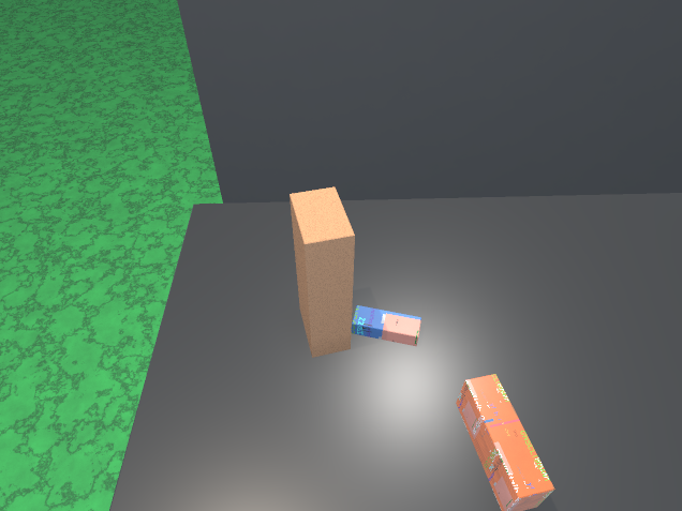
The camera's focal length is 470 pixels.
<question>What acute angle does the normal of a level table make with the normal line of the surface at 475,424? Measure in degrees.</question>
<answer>90 degrees</answer>
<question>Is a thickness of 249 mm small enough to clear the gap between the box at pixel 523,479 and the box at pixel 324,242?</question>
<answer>no</answer>
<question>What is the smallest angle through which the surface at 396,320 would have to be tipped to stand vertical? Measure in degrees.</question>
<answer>90 degrees</answer>
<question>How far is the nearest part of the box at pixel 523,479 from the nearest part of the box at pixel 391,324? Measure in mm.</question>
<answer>89 mm</answer>
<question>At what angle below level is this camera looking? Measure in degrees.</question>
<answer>46 degrees</answer>
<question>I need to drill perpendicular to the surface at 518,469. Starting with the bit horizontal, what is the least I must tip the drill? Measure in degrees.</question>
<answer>90 degrees</answer>
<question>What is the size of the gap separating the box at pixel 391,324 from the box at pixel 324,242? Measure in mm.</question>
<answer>8 mm</answer>
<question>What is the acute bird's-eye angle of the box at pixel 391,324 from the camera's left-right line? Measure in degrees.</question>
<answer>13 degrees</answer>
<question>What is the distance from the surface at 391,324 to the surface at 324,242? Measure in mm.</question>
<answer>205 mm</answer>
